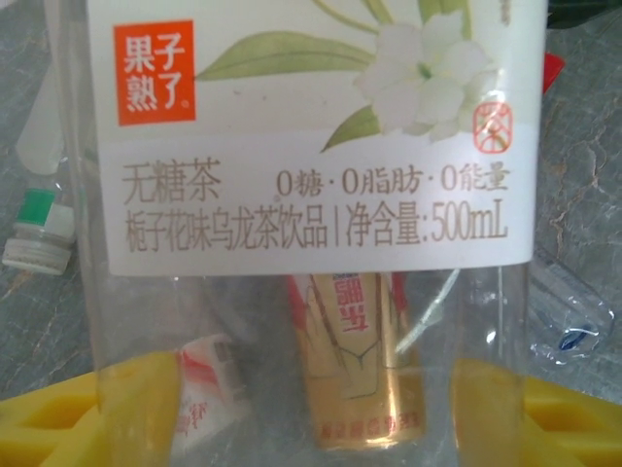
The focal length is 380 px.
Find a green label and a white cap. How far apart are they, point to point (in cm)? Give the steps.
Green label: pixel (37, 199), depth ≈ 27.5 cm
White cap: pixel (31, 255), depth ≈ 26.7 cm
Offset across the image ≈ 4.0 cm
Depth offset = 27.5 − 26.7 = 0.8 cm
Distance = √(offset across the image² + depth offset²) = √(4.0² + 0.8²) = 4.1 cm
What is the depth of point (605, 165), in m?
0.293
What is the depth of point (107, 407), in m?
0.067
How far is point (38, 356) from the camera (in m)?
0.283
